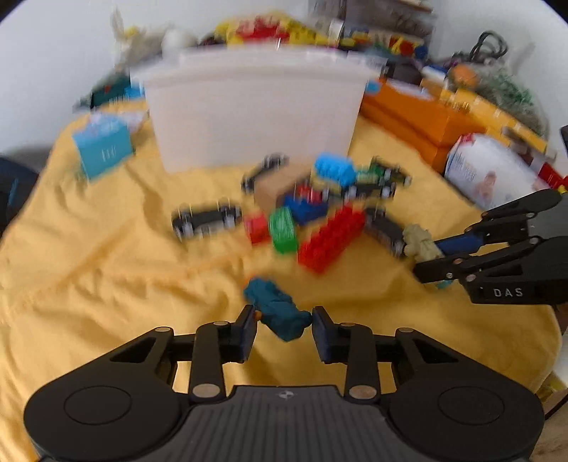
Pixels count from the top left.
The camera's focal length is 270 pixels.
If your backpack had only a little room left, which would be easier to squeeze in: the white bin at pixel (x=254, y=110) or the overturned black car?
The overturned black car.
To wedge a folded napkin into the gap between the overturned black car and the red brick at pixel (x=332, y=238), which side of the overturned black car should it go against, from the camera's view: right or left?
Right.
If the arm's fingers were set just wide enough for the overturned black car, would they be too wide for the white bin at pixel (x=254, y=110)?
No.
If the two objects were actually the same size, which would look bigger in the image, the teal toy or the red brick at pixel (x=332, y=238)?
The teal toy.
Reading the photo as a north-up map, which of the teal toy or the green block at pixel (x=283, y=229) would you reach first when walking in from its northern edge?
The green block.
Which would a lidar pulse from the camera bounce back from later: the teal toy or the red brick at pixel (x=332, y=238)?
The red brick.
